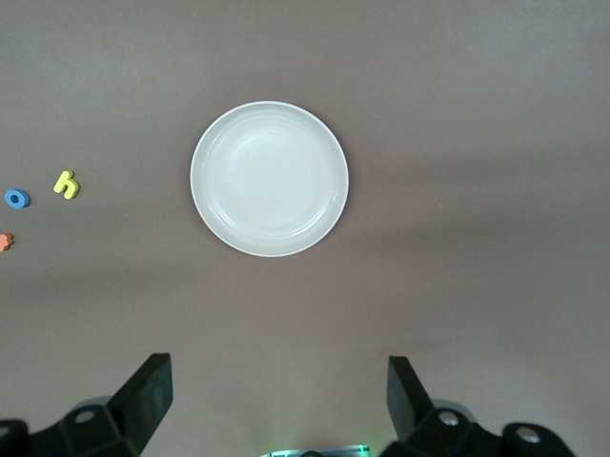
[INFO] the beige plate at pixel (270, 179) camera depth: 19.0 inches
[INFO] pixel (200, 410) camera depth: 24.0 inches
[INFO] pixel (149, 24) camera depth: 16.7 inches
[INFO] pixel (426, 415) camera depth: 4.3 inches
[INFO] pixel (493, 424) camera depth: 24.7 inches
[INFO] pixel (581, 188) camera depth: 19.5 inches
